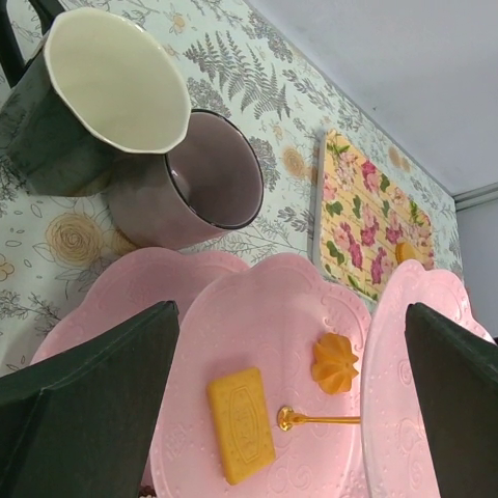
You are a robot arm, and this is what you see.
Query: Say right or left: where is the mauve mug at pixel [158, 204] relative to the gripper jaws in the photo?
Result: left
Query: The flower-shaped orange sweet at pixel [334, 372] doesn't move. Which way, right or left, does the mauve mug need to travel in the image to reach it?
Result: right
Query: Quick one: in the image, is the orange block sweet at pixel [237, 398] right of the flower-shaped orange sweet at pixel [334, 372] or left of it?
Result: left
